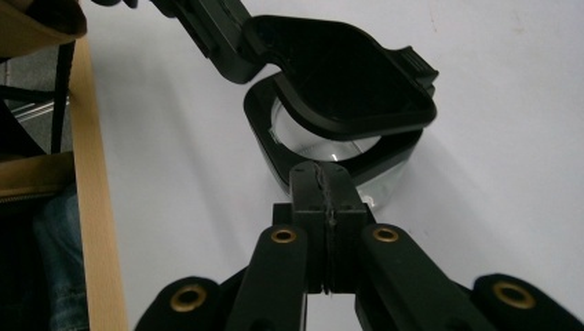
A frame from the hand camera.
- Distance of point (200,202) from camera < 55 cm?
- yep
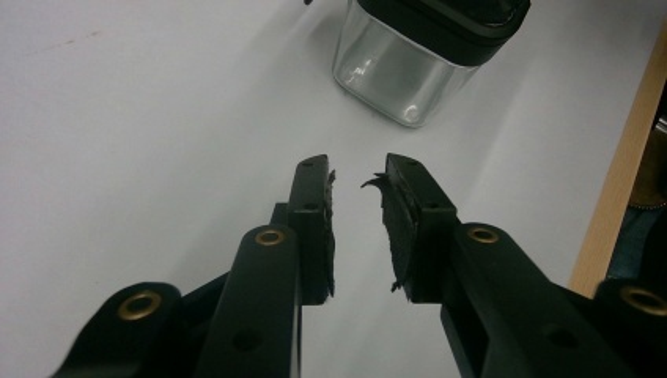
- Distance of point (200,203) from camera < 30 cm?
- yep
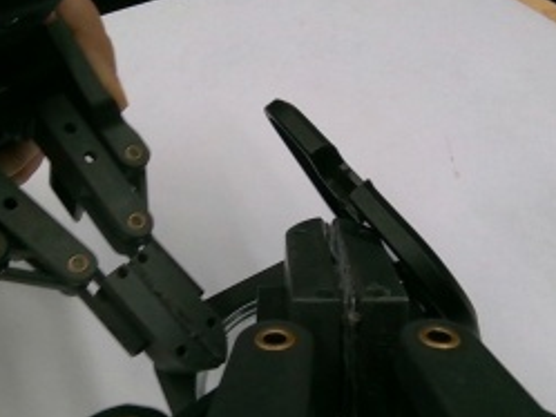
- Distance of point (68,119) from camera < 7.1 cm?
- nope
